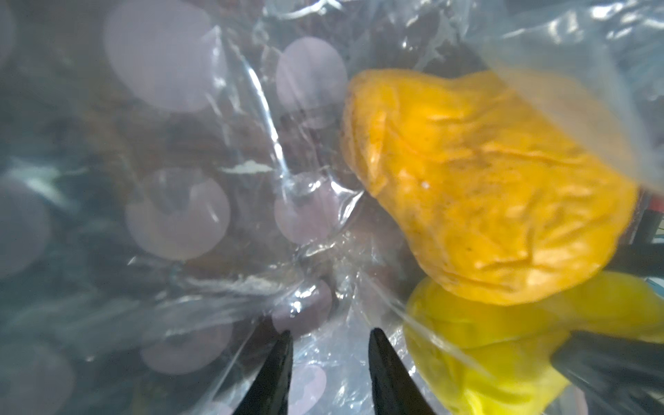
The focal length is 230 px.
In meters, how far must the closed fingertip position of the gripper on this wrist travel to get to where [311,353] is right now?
0.018

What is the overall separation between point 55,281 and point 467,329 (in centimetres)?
12.7

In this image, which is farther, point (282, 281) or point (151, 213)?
point (282, 281)

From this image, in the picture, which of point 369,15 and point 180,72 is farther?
point 369,15

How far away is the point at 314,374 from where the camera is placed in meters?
0.108

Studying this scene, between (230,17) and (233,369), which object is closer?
(230,17)

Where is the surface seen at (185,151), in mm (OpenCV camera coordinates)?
(-42, -15, 67)

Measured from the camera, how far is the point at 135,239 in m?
0.066

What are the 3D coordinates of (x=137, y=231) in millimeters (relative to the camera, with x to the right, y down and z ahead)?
(-55, 7, 66)

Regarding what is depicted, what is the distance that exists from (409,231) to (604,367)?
0.207 ft

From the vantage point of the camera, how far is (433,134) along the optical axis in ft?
0.220

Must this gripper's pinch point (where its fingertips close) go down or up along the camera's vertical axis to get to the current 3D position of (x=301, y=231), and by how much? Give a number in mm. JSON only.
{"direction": "up", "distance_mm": 41}

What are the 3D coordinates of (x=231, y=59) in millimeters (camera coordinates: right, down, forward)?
(-29, -40, 68)

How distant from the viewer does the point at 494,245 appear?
65 millimetres

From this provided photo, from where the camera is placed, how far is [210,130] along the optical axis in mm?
69

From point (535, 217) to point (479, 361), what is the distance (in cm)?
5.3

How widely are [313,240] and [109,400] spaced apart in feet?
0.258

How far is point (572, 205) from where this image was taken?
62mm

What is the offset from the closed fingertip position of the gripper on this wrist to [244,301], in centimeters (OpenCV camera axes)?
(-3.2, -1.8, -1.0)

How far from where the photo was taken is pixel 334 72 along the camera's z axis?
8.3 cm

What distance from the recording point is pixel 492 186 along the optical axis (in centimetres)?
6.4

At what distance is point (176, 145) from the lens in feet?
0.217

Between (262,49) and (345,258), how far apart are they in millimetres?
78

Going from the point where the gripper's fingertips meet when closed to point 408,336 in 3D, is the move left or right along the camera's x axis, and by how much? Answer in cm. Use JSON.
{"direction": "right", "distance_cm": 3.5}

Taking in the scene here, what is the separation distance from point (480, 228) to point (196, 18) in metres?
0.094
